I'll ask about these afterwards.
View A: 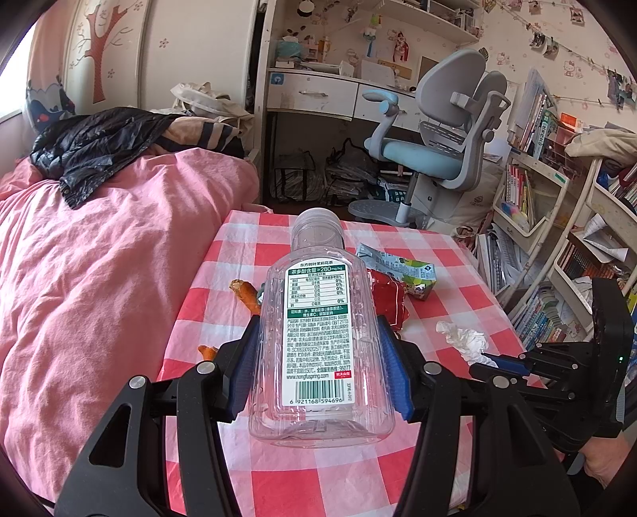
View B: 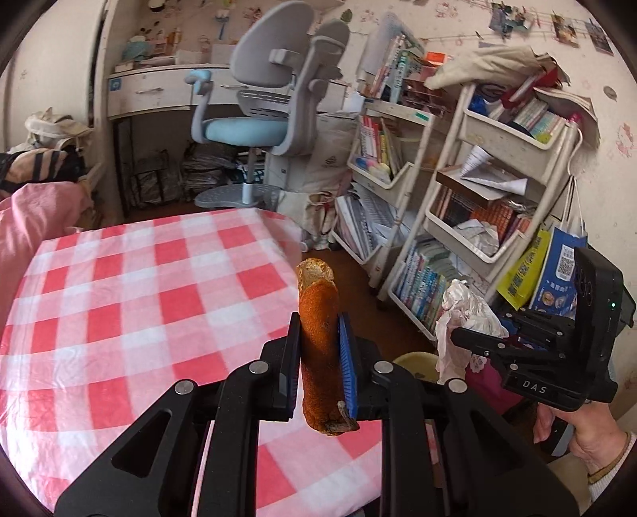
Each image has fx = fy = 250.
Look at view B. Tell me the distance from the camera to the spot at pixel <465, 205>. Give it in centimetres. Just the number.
61.1
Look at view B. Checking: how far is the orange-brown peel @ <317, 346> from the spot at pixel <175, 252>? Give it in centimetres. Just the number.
32.6
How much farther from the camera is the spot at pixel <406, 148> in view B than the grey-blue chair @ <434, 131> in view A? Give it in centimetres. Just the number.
17.7
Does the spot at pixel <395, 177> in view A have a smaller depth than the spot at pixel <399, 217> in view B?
nope
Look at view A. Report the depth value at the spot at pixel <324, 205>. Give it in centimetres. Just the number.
153.5
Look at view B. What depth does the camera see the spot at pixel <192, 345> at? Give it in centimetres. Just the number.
23.2
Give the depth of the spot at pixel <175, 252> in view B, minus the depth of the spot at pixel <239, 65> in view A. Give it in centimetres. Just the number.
-45.7
